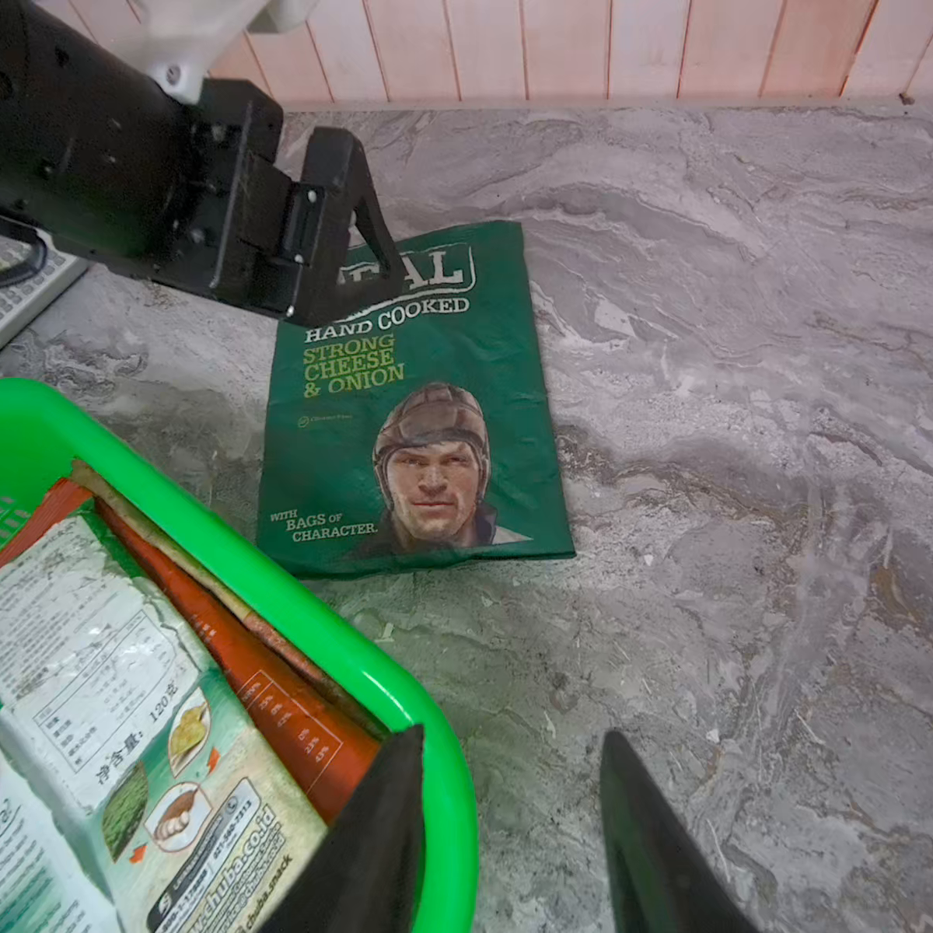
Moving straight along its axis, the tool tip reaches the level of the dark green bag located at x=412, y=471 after 8.8in.
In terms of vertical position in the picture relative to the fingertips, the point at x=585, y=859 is further down.
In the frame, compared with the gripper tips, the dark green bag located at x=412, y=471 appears higher.
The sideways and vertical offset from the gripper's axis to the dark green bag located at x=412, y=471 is 2.5in left and 2.5in down.
